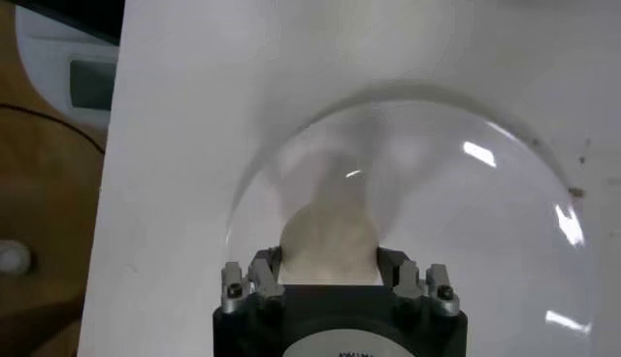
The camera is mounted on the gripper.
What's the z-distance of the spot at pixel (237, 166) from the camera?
30.4cm
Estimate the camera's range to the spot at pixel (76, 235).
110.2cm
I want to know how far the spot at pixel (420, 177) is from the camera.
28.7cm
